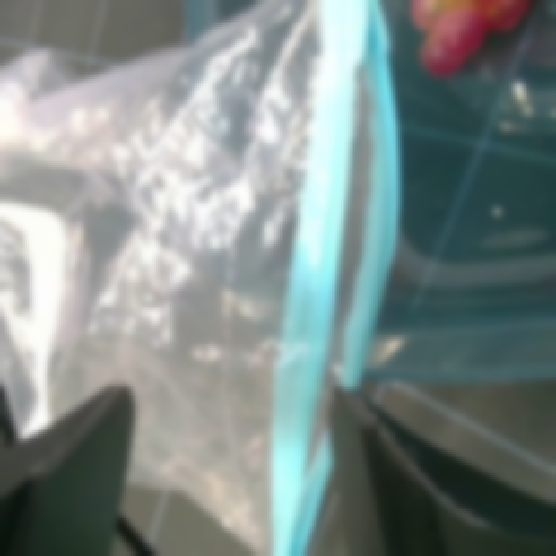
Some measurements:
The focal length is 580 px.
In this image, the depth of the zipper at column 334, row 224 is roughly 14 centimetres.
